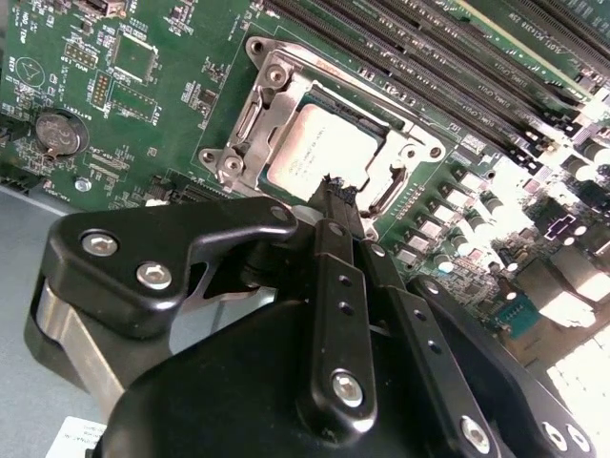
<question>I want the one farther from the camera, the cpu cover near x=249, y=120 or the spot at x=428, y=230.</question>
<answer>spot at x=428, y=230</answer>
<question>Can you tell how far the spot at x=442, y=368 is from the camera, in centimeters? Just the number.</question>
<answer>7.7</answer>
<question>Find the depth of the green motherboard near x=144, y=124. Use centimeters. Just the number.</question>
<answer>17.7</answer>
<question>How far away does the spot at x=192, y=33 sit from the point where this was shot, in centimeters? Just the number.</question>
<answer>15.6</answer>
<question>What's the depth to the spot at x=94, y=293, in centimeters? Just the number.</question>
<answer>6.7</answer>
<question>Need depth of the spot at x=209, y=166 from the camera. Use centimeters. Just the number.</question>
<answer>18.6</answer>
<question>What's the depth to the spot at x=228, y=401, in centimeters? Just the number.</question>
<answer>6.0</answer>
